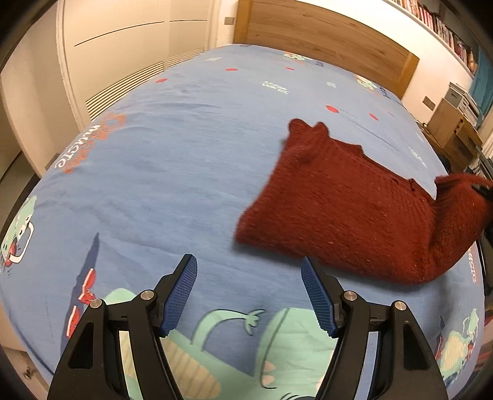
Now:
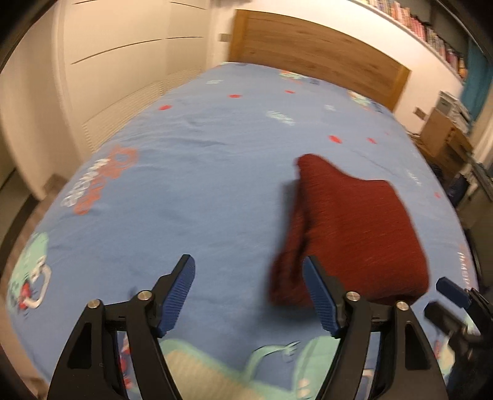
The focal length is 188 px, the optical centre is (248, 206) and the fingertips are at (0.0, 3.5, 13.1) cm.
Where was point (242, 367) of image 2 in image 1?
[192, 333]
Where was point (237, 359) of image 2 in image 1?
[187, 323]
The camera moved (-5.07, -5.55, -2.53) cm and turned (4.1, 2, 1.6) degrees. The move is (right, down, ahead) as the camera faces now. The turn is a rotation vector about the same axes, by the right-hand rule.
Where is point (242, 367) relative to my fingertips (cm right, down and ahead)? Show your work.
Match in image 1: (192, 333)
Lens distortion: too large to triangulate
Depth ≈ 16.3 cm
Right of the camera ≈ -0.7 cm
Down from the camera ≈ 19.1 cm
From the fingertips = (right, down, depth) − fingertips = (-0.7, 19.1, 16.3) − (0.0, 3.5, 13.1) = (-0.7, 15.6, 3.2) cm
Between the fingers? no
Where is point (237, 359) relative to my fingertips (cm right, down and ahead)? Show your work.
Match in image 1: (187, 323)
Lens distortion: too large to triangulate
Depth ≈ 17.0 cm
Right of the camera ≈ -1.3 cm
Down from the camera ≈ 18.3 cm
From the fingertips = (right, down, depth) − fingertips = (-1.3, 18.3, 17.0) − (0.0, 3.5, 13.1) = (-1.3, 14.8, 3.9) cm
Between the fingers? no
